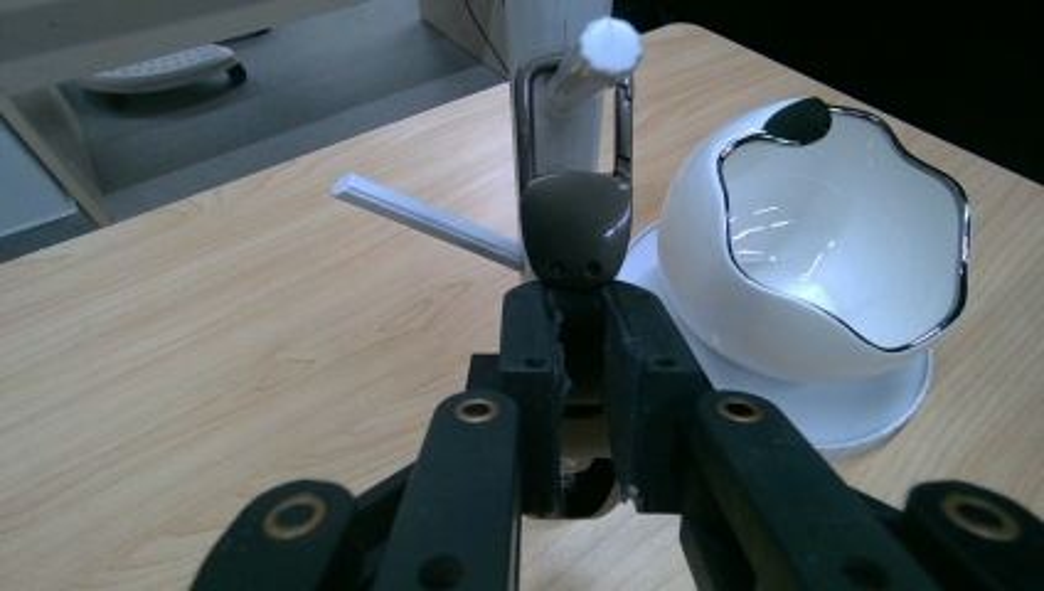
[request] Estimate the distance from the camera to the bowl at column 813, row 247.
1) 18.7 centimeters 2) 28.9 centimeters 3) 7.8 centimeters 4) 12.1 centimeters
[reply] 2)
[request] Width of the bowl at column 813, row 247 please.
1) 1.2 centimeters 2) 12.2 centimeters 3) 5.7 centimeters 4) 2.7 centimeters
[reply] 2)
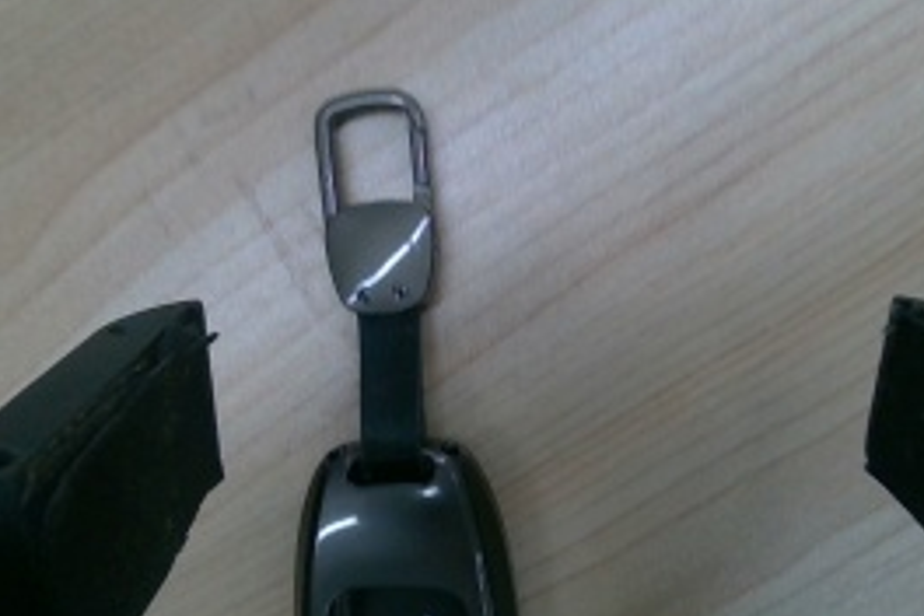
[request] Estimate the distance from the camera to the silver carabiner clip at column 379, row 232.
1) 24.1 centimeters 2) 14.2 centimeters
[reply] 2)
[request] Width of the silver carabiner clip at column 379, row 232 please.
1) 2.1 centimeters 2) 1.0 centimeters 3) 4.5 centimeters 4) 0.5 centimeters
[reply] 1)
